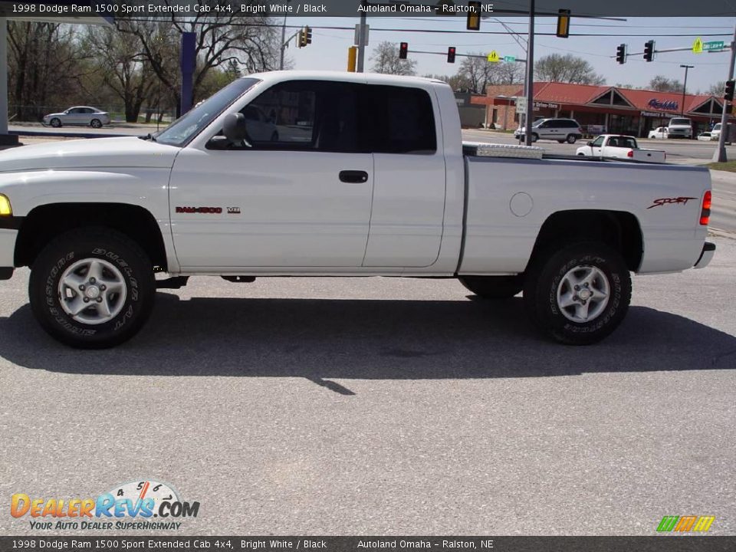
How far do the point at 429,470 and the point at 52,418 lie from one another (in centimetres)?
211

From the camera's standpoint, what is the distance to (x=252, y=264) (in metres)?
6.00

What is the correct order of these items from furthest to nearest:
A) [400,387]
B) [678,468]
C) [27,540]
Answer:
[400,387] > [678,468] > [27,540]

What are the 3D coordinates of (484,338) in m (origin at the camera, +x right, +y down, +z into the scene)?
(0.96, 0.52, 6.76)

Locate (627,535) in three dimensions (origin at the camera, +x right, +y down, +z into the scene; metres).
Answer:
(1.13, 1.13, 3.56)

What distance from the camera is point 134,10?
5753 cm

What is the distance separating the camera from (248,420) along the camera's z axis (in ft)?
15.3

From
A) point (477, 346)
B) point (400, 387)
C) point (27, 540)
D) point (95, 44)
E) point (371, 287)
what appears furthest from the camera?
point (95, 44)

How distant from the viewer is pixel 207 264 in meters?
5.93

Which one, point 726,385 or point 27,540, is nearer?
point 27,540

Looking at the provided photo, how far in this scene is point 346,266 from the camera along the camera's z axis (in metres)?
6.17

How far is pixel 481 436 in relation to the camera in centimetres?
458

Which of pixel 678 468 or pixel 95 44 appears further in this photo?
pixel 95 44

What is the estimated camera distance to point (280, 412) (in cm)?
479

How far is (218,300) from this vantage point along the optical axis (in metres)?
7.54

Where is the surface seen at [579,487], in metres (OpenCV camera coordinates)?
(1.04, 1.03, 4.00)

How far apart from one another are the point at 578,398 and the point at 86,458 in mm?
3064

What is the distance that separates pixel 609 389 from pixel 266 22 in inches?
2234

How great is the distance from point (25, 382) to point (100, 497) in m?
1.75

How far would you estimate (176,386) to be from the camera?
5.17 meters

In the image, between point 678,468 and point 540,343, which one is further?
point 540,343

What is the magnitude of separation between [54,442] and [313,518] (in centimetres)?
154

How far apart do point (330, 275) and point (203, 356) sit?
1139 millimetres
